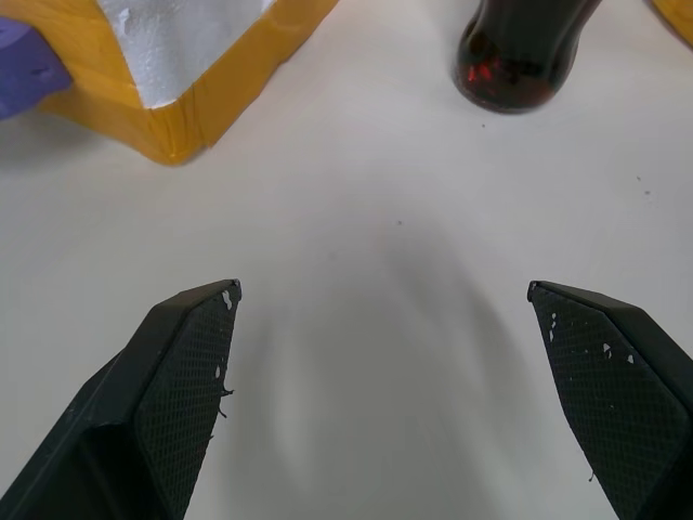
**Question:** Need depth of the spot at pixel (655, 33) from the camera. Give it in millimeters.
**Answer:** approximately 247 mm

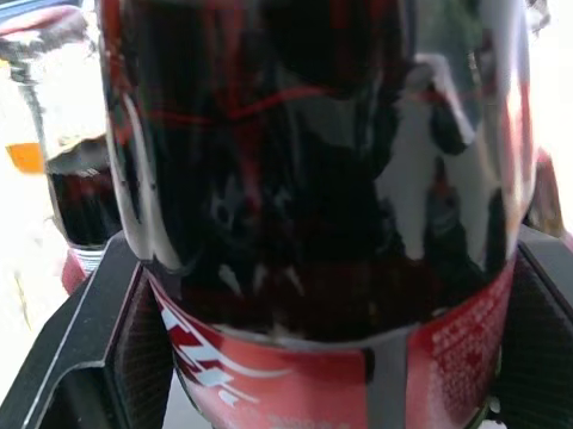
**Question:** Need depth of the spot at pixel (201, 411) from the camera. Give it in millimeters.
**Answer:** approximately 69 mm

